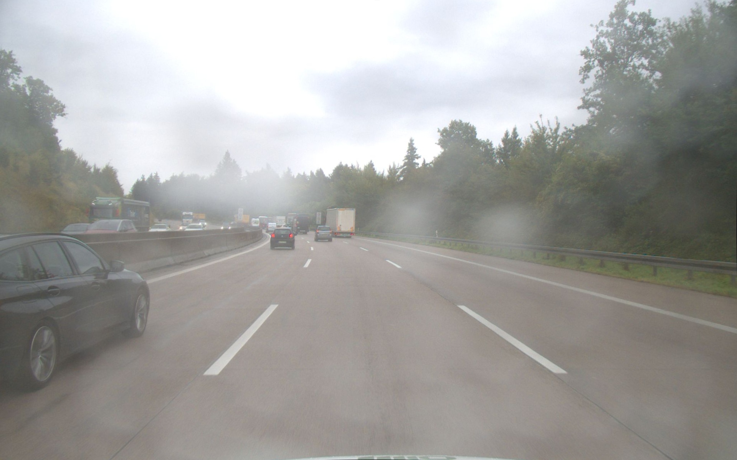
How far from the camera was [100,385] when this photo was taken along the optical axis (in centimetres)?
602

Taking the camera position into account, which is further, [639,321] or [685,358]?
[639,321]

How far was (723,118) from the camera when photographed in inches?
878

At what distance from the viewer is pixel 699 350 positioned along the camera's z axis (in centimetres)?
807

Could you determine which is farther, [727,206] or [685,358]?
[727,206]

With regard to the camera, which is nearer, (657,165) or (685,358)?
(685,358)

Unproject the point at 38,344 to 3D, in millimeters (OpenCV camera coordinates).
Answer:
(-3067, 1026, 5660)

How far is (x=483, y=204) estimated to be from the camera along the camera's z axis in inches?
2500

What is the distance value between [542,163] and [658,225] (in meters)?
22.5

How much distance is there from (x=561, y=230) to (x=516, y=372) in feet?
114

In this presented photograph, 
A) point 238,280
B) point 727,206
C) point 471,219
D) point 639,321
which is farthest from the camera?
point 471,219

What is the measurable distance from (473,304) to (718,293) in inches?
273

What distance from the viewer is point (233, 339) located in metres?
8.51

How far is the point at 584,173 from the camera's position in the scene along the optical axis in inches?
1458

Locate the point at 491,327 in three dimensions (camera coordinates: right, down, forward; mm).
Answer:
(1859, 1535, 9845)

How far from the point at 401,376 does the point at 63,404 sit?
315 centimetres

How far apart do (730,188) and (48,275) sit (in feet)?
81.5

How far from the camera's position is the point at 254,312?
36.2 ft

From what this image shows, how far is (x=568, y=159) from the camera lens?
1678 inches

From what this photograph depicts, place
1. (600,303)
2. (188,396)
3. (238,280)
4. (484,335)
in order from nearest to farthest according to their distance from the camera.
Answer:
(188,396), (484,335), (600,303), (238,280)

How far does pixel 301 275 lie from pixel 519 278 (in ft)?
22.5

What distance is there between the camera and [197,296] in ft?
45.8

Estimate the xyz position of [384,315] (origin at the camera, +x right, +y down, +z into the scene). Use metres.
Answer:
(0.17, 1.52, 11.11)
